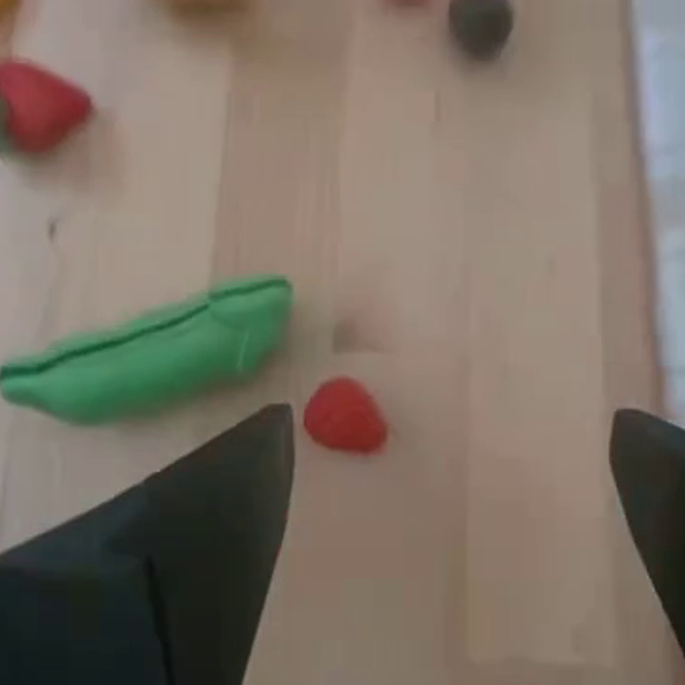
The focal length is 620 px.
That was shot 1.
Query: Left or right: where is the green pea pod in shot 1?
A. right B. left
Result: B.
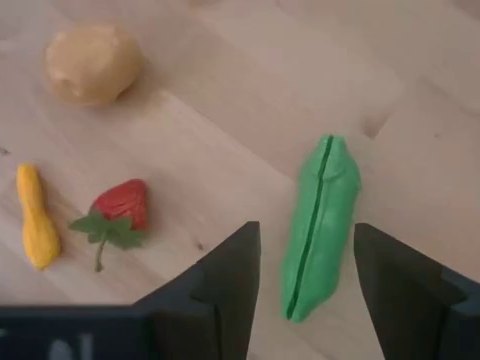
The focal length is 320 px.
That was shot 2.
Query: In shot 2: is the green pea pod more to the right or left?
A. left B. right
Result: B.
